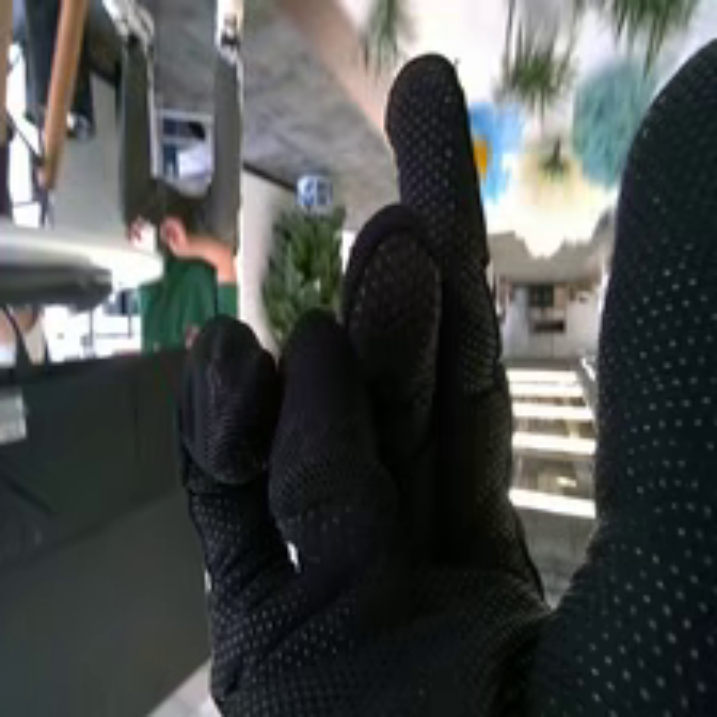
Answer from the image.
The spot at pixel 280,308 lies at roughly 3363mm from the camera.
